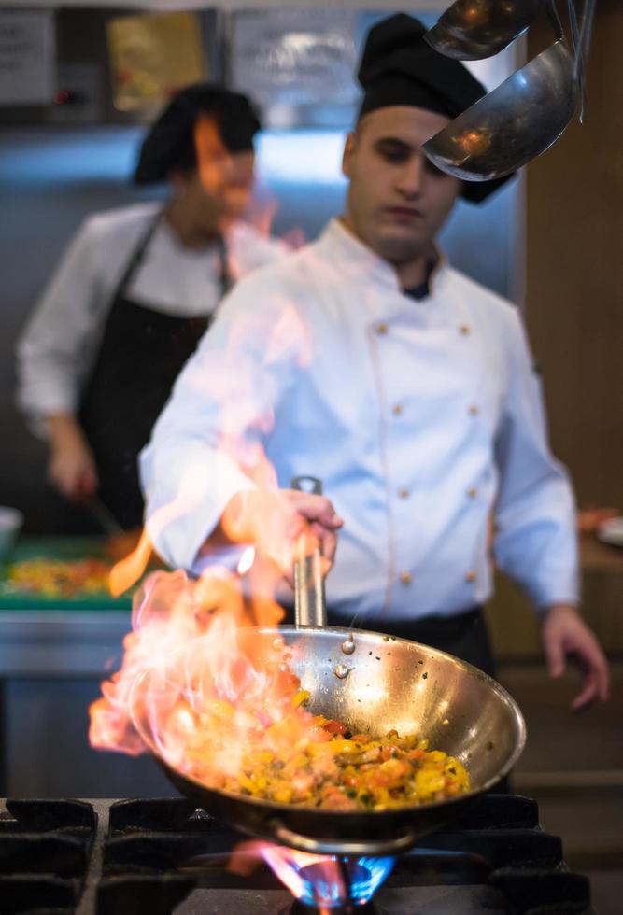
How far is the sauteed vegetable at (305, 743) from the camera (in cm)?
96.3
